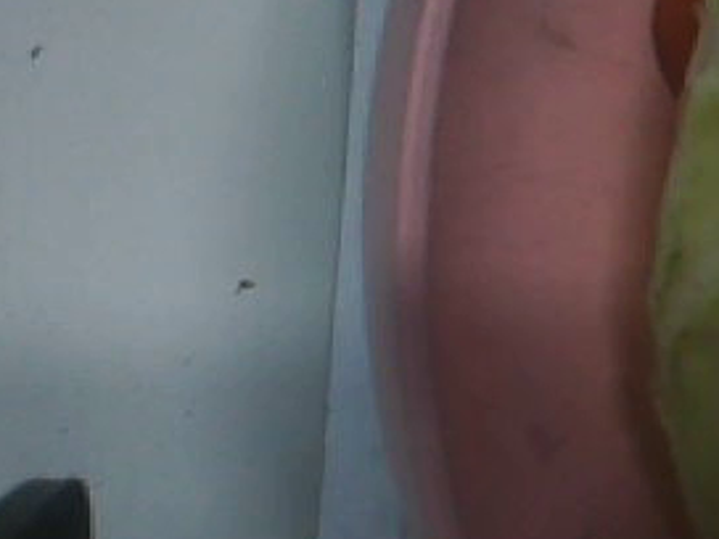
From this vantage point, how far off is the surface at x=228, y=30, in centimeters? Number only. 20.3
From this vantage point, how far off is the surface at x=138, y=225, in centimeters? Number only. 20.2
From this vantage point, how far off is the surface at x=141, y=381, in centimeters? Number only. 20.4
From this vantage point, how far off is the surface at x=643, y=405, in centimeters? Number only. 16.3
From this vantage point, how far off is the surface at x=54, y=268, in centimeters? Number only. 19.8
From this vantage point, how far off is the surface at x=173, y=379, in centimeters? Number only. 20.6
